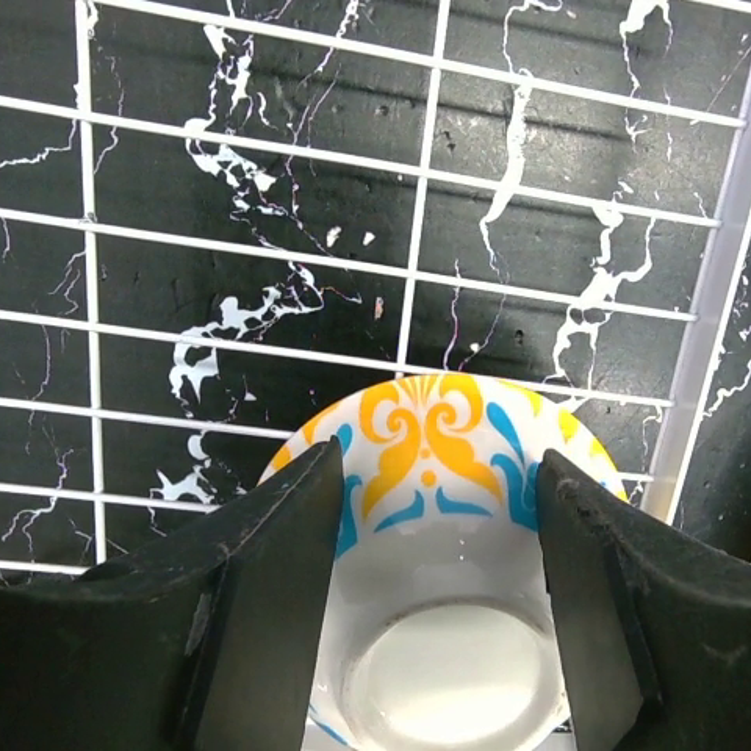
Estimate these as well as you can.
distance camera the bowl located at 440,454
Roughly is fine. 14 centimetres
